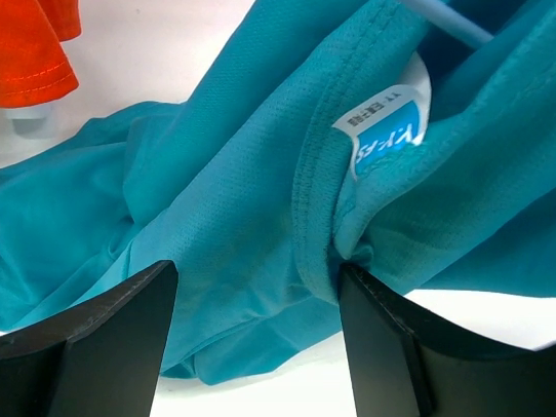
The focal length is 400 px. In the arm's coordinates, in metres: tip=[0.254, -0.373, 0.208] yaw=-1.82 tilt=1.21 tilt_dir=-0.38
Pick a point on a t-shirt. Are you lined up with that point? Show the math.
T-shirt: at (223, 187)
Going straight down, the gripper lands at: (248, 273)
Gap right in the image ≈ -0.016 m
Gap up in the image ≈ 0.024 m
Image right, in the arm's axes = (cos(yaw), sin(yaw)) = (cos(-1.82), sin(-1.82)) = (-0.247, -0.969)
Image up, in the arm's axes = (-sin(yaw), cos(yaw)) = (0.969, -0.247)
Move = gap right * image right + gap up * image up = -0.016 * (-0.247, -0.969) + 0.024 * (0.969, -0.247) = (0.027, 0.010) m
Goal = tip + move = (0.254, -0.373) + (0.027, 0.010) = (0.281, -0.363) m
Distance to move = sqrt(0.027^2 + 0.010^2) = 0.029 m
Lined up (within 0.02 m)? 0.029 >= 0.02, so no
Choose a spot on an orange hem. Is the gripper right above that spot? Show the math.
Orange hem: at (17, 33)
Going straight down, the gripper lands at: (248, 273)
Gap right in the image ≈ -0.096 m
Gap up in the image ≈ 0.091 m
Image right, in the arm's axes = (cos(yaw), sin(yaw)) = (cos(-1.82), sin(-1.82)) = (-0.247, -0.969)
Image up, in the arm's axes = (-sin(yaw), cos(yaw)) = (0.969, -0.247)
Move = gap right * image right + gap up * image up = -0.096 * (-0.247, -0.969) + 0.091 * (0.969, -0.247) = (0.112, 0.071) m
Goal = tip + move = (0.254, -0.373) + (0.112, 0.071) = (0.366, -0.302) m
Distance to move = sqrt(0.112^2 + 0.071^2) = 0.133 m
Lined up (within 0.02 m)? 0.133 >= 0.02, so no
